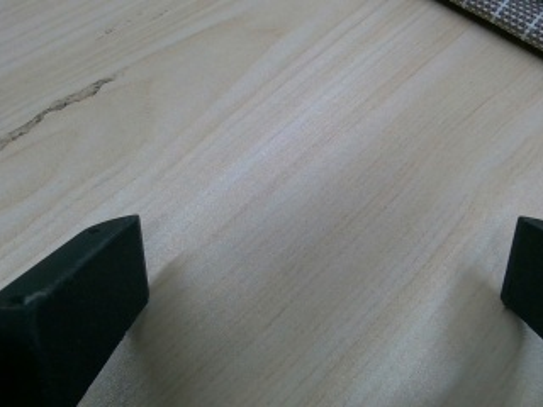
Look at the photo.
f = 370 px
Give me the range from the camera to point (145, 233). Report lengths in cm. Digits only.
10.9
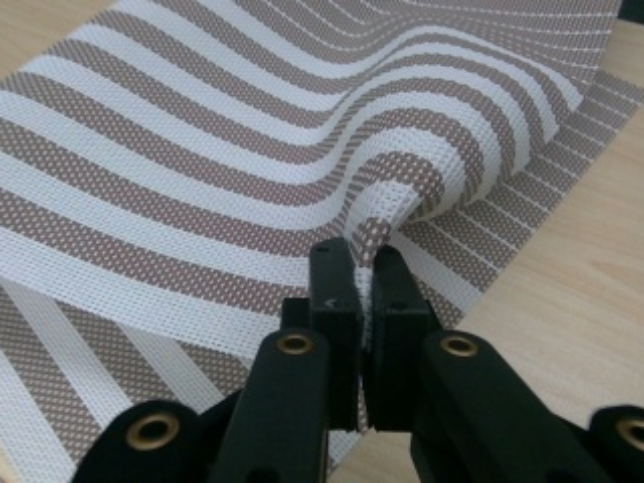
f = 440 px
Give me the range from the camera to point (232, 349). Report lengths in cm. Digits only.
14.1
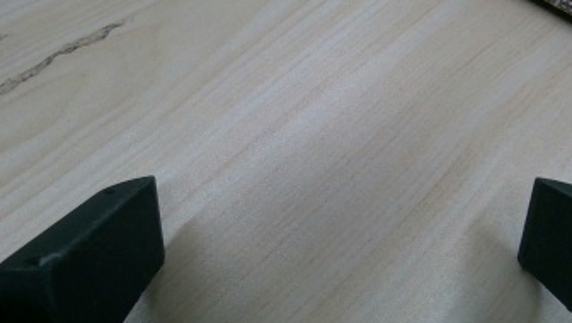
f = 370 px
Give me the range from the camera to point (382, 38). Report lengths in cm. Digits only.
13.2
